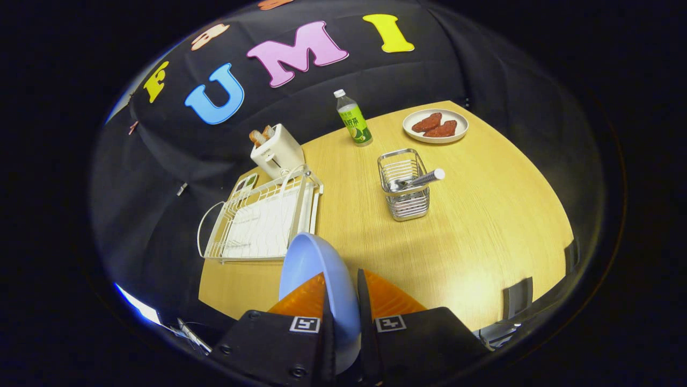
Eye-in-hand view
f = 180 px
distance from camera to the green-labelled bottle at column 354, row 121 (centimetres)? 44.4 centimetres
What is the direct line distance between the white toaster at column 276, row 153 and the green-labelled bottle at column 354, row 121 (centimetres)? 25.1 centimetres
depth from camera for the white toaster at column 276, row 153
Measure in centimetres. 47.7 centimetres
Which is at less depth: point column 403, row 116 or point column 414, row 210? point column 414, row 210
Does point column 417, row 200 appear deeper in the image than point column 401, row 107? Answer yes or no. no
